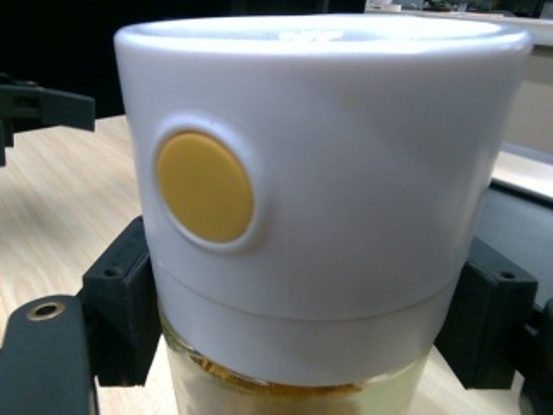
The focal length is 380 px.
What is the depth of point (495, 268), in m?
0.074
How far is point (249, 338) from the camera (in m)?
0.063
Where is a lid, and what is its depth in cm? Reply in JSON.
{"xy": [320, 173], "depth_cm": 4.9}
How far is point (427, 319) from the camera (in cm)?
6.9
